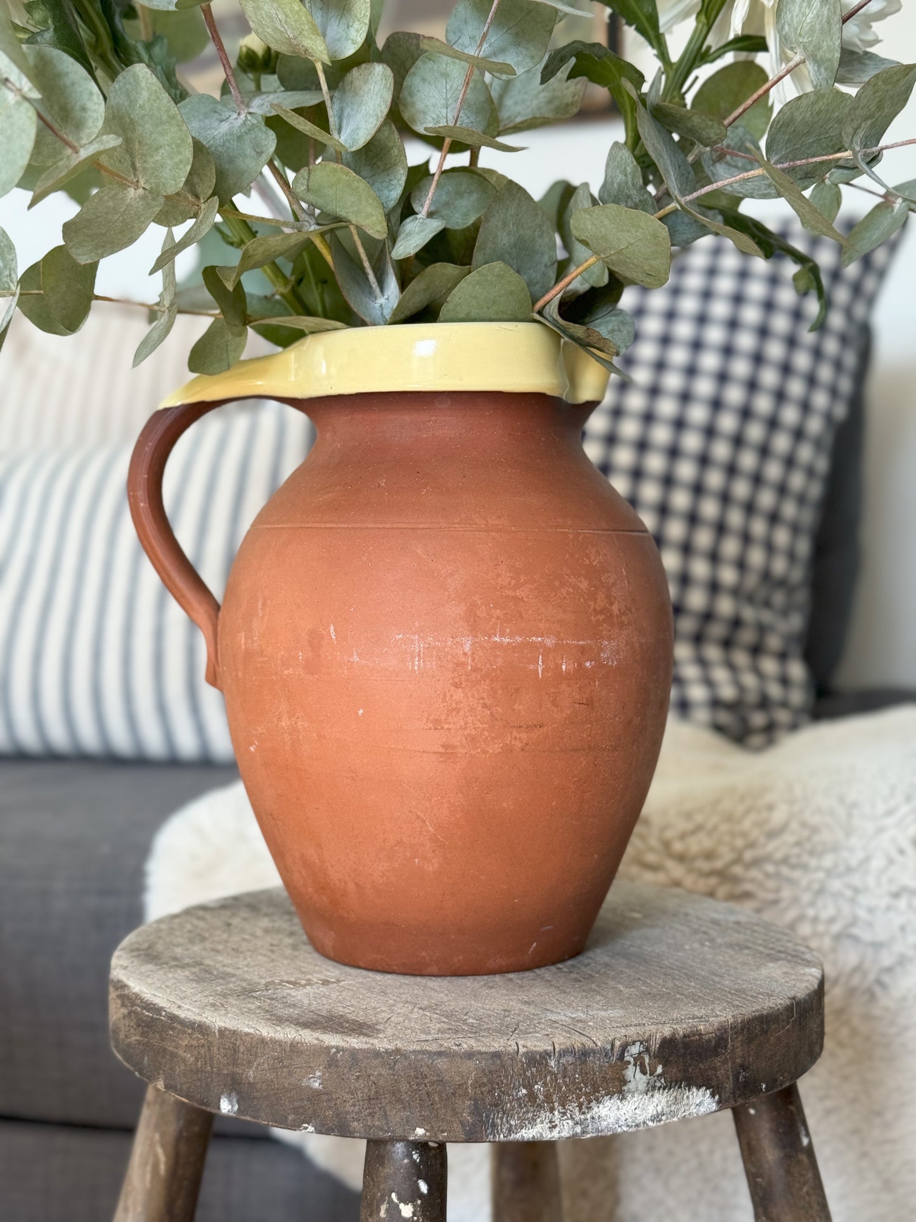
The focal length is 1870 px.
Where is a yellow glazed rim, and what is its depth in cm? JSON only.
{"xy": [413, 363], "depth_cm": 75.0}
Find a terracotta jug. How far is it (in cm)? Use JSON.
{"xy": [433, 642], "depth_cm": 71.9}
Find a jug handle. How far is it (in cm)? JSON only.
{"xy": [161, 528], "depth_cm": 83.4}
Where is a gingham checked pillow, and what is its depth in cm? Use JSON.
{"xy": [735, 465], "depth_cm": 151.1}
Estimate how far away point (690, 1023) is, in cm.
69.6
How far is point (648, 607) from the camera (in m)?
0.758
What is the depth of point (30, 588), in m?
1.552
